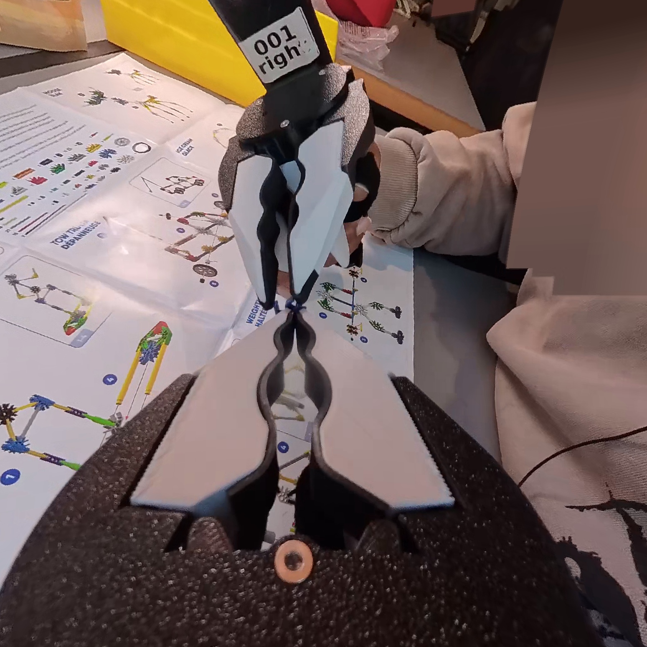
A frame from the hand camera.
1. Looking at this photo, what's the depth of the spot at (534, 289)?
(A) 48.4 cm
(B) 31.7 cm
(B) 31.7 cm
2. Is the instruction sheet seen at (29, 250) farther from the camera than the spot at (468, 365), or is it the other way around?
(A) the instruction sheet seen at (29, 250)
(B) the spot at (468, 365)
(B) the spot at (468, 365)
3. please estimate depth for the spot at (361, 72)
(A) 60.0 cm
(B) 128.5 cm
(A) 60.0 cm
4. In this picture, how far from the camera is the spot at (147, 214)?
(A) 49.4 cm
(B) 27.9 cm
(B) 27.9 cm
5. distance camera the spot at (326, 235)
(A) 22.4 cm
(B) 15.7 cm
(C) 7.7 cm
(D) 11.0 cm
(B) 15.7 cm
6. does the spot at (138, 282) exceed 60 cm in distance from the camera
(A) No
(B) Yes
(A) No
